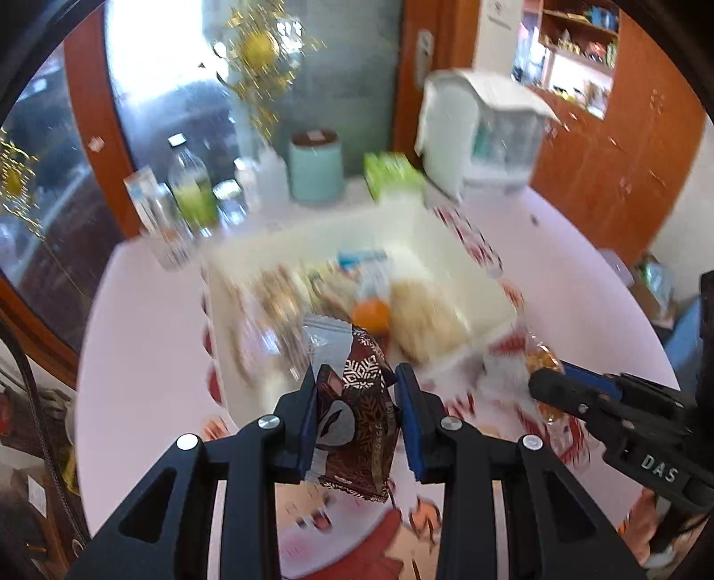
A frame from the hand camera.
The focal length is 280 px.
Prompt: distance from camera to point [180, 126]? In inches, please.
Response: 14.7 in

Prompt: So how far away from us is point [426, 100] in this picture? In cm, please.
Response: 44.7 cm

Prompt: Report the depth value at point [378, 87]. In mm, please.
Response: 472 mm

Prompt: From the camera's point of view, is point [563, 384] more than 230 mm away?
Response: no

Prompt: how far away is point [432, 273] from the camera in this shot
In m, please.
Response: 0.412 m

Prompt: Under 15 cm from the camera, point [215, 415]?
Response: no

